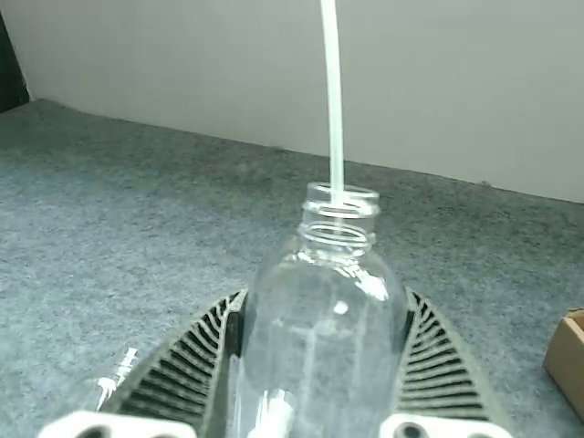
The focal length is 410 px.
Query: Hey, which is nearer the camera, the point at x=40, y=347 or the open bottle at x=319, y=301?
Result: the open bottle at x=319, y=301
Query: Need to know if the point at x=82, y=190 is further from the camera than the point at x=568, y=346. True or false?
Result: true
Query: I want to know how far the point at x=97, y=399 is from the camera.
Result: 233 millimetres
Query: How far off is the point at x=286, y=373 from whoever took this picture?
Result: 112 millimetres
